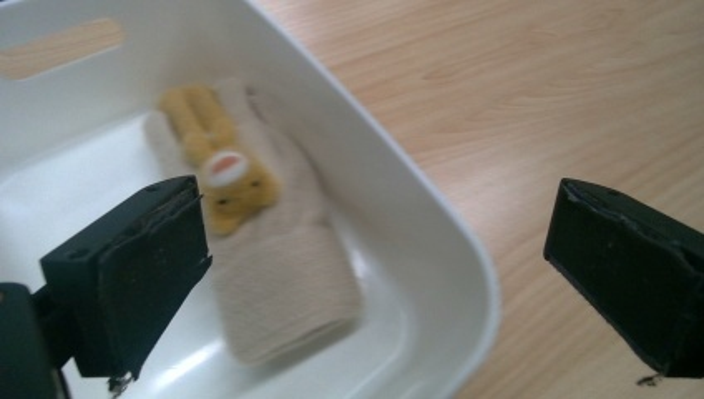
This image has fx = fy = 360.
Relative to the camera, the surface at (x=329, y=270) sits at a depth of 186 mm.
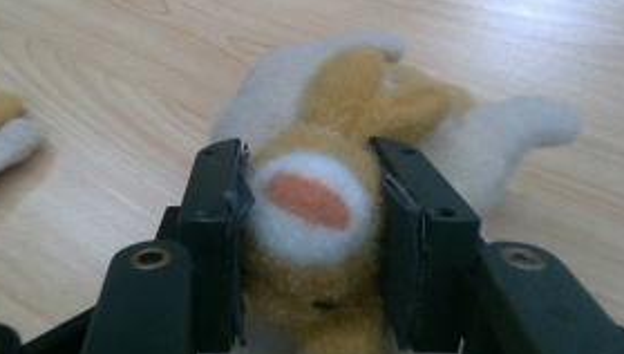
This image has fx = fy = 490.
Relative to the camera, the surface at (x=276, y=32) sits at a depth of 240 mm.
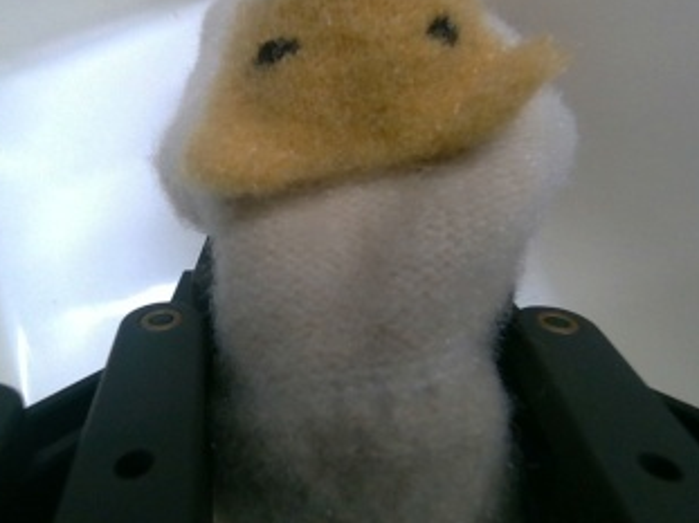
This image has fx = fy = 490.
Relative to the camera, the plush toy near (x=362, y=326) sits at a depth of 69 mm.
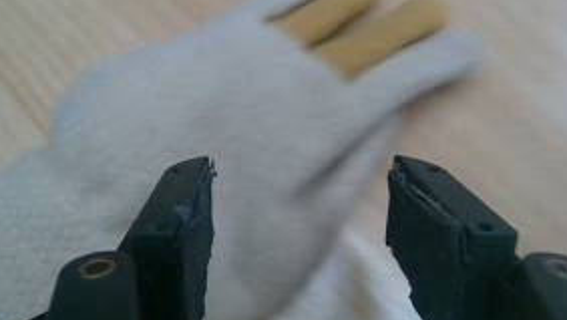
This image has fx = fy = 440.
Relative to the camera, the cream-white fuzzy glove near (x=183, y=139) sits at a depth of 126 mm.
